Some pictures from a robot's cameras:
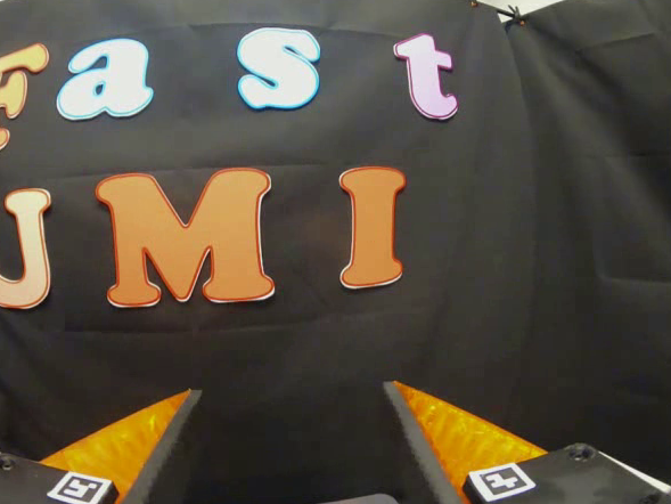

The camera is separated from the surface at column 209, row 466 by 771 mm.
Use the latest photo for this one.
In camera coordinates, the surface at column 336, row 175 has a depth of 816 mm.
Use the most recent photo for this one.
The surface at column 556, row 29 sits 891 mm from the camera.
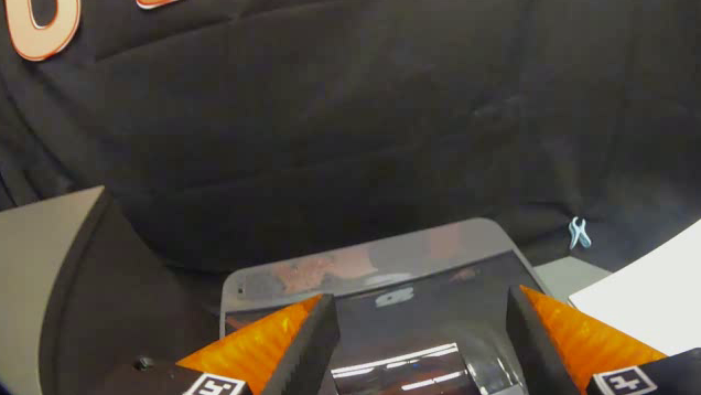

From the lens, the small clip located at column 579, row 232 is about 1114 mm away.
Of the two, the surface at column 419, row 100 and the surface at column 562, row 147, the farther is the surface at column 562, row 147.
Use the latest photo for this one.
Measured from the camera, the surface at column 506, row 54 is 670 mm away.
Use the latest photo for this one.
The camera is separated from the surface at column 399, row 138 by 764 mm.
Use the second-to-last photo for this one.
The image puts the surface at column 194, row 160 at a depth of 705 mm.
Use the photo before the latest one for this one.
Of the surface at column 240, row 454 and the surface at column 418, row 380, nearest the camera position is the surface at column 240, row 454.
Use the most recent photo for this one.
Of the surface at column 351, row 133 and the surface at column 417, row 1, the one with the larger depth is the surface at column 351, row 133.
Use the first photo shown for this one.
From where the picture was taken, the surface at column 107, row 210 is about 643 mm away.
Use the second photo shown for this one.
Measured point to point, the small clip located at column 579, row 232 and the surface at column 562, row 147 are 460 mm apart.
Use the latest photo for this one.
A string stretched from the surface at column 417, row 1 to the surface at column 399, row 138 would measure 332 mm.
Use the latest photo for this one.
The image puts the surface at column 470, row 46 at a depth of 645 mm.
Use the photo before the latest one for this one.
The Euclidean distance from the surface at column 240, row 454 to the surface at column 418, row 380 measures 518 mm.
